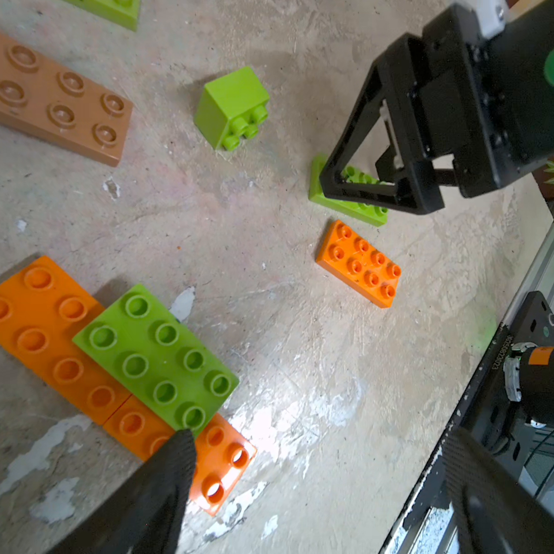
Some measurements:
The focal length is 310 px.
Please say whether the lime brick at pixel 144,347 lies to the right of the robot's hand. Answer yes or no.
no
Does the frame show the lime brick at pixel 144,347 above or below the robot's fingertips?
above
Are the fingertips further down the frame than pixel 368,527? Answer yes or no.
no
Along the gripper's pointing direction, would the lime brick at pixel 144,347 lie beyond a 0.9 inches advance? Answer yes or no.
yes
